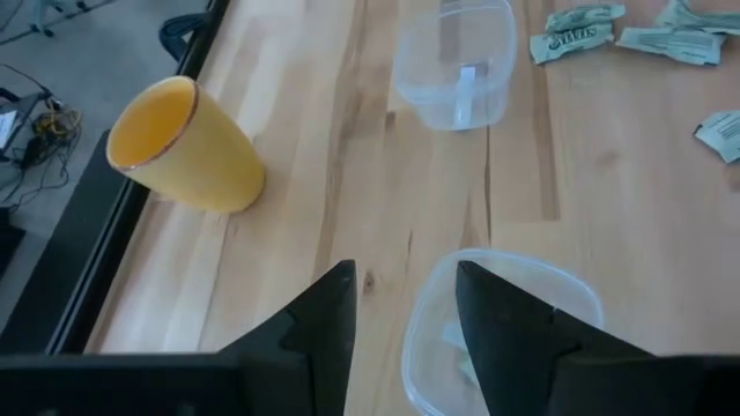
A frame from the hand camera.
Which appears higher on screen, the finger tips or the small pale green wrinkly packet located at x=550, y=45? The small pale green wrinkly packet located at x=550, y=45 is higher in the 2D image.
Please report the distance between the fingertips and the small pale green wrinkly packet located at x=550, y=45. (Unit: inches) It's 11 in.
